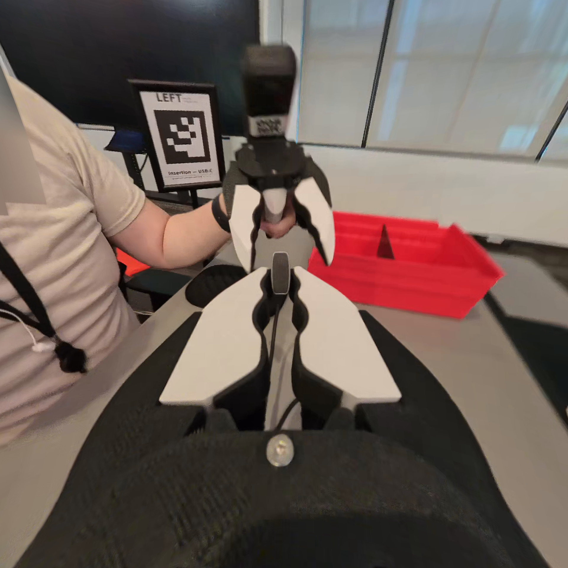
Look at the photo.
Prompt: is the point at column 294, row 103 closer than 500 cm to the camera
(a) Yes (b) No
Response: a

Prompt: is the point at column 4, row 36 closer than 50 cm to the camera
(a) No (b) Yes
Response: a

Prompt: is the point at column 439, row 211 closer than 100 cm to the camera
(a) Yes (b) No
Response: b

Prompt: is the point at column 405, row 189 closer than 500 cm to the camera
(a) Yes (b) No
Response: a

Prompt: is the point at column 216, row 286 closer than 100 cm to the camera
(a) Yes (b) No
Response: a

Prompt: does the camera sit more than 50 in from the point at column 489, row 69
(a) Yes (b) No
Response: a

